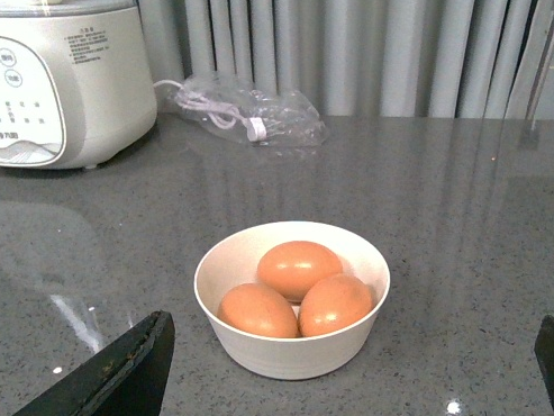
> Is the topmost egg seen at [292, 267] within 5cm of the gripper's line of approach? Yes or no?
no
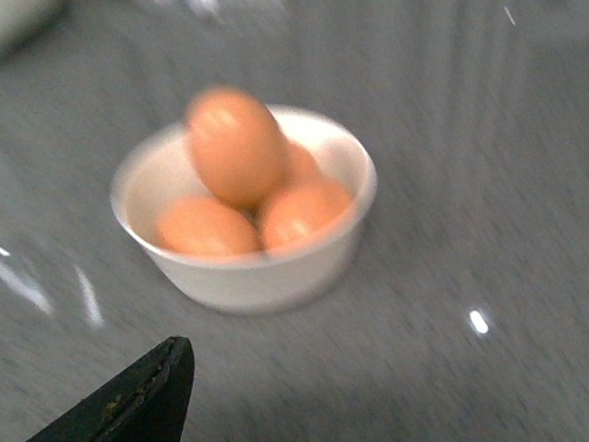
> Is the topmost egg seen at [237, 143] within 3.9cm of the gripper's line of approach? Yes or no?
no
